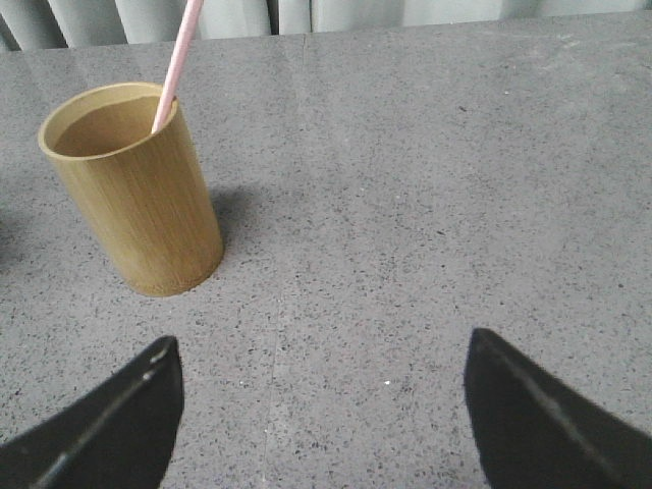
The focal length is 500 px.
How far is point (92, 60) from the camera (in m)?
0.629
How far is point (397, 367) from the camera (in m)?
0.312
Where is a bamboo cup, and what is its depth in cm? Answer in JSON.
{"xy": [134, 180], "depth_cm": 28.5}
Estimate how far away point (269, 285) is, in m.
0.364
